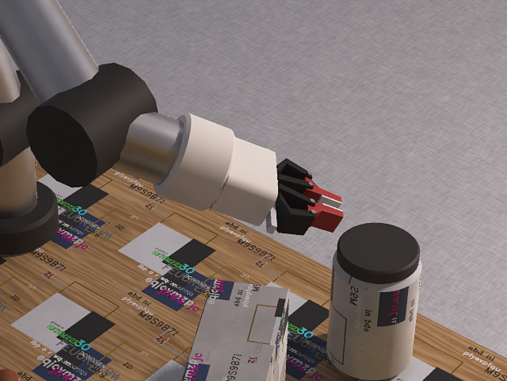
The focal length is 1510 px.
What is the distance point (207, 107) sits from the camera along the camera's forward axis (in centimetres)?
309.2

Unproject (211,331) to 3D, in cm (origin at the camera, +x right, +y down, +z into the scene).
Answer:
(-3.3, 11.2, 120.4)

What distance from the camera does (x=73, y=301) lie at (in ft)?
5.012

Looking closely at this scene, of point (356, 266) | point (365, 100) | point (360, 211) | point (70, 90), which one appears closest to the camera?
point (70, 90)

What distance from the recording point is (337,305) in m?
1.409

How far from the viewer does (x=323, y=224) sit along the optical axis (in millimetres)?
1318

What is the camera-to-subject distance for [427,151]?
9.783 ft

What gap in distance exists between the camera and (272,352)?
118.6cm

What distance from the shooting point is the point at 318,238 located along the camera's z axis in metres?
2.747

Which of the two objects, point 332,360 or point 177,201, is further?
point 332,360

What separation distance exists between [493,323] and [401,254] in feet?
4.023

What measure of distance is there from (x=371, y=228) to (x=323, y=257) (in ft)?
4.238

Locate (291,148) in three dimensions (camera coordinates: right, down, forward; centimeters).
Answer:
(7.6, -8.2, 297.8)

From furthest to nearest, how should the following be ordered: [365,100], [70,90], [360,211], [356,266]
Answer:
[365,100] > [360,211] > [356,266] > [70,90]

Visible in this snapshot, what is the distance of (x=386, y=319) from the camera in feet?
4.564

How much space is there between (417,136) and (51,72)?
72.38 inches

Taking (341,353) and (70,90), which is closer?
(70,90)

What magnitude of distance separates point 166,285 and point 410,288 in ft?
0.942

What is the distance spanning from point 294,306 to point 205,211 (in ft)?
0.602

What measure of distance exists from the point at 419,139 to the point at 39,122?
1.850 metres

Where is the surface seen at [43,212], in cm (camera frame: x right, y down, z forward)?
(-22.0, 2.3, 158.9)

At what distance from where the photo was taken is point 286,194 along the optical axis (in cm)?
130.0

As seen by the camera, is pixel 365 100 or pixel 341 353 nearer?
pixel 341 353
